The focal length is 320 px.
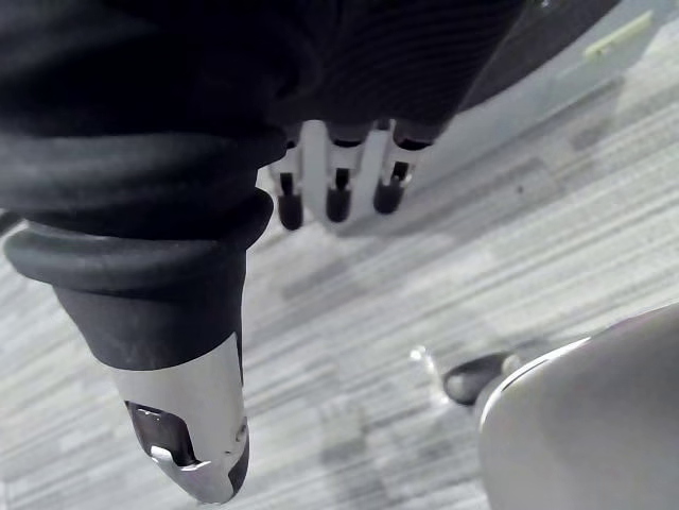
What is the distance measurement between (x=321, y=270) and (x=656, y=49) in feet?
2.14

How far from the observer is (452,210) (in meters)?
0.55

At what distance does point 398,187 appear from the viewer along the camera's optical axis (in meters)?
0.16

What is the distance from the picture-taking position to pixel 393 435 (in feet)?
1.71

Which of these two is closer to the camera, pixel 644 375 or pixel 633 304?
pixel 644 375

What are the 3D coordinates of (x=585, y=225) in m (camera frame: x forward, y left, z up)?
(0.483, -0.384, 0.061)

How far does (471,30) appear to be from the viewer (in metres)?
0.06

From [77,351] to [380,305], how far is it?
0.80 m

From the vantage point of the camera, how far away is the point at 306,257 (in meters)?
0.63

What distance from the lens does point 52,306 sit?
0.88m

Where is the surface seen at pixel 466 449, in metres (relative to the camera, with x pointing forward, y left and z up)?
(0.482, -0.203, -0.279)

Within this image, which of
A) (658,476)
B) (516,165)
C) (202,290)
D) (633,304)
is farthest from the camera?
(516,165)

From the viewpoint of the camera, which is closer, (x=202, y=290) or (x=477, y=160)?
(x=202, y=290)

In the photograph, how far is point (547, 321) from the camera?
475 mm

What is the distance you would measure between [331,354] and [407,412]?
15.9 cm

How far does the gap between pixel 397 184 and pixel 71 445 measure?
1.02 meters

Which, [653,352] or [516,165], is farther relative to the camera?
[516,165]

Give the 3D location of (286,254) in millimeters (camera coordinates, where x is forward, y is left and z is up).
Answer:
(647, 92, 24)

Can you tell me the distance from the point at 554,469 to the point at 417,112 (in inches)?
6.90

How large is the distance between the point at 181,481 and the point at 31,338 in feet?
3.84

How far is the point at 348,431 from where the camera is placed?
0.55m

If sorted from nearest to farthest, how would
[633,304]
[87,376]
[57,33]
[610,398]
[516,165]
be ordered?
[57,33] → [610,398] → [633,304] → [516,165] → [87,376]

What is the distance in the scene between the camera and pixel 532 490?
16.3 centimetres
